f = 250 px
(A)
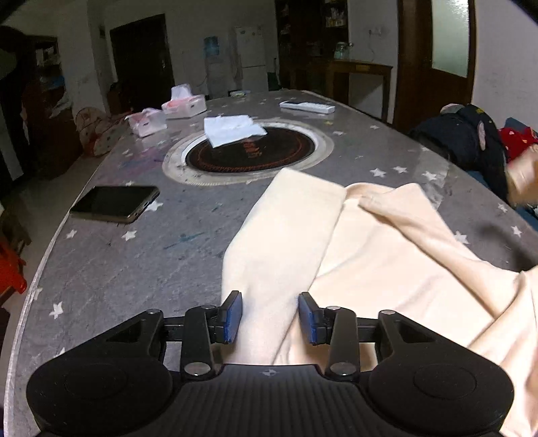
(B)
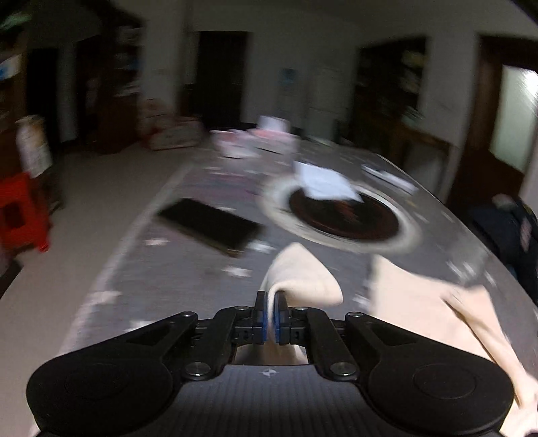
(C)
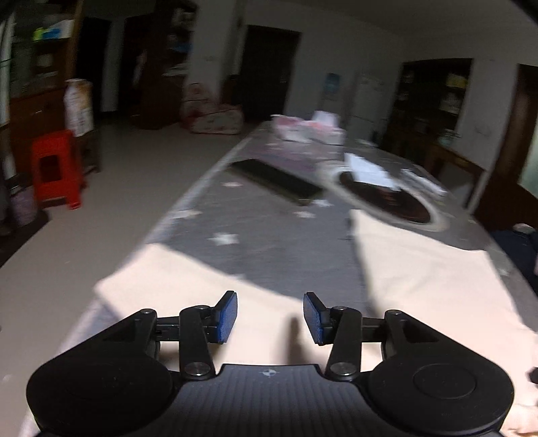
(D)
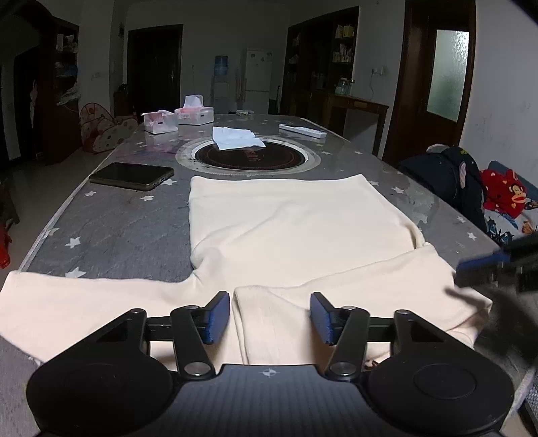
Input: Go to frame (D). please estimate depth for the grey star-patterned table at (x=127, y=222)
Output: 0.27 m
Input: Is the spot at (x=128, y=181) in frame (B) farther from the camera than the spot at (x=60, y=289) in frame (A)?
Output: Yes
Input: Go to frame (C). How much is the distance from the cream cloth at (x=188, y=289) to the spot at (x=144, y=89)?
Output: 3.79 m
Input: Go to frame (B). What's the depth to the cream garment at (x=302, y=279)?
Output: 0.18 m
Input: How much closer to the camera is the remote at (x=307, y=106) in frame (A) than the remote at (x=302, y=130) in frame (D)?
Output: 0.11 m
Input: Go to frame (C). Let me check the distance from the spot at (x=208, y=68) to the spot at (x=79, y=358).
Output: 4.28 m
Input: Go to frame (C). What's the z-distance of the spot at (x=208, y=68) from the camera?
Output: 3.24 m
